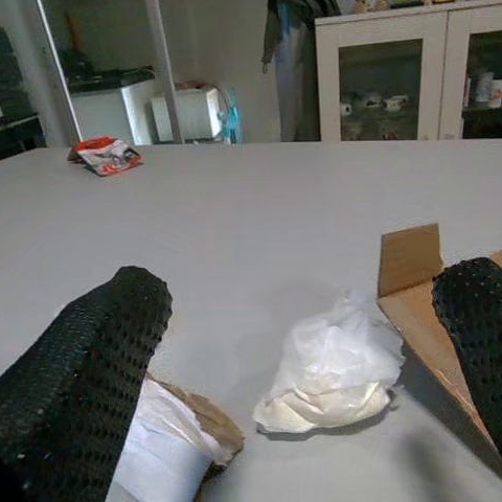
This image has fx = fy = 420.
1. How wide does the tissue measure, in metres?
0.047
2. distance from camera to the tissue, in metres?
0.169
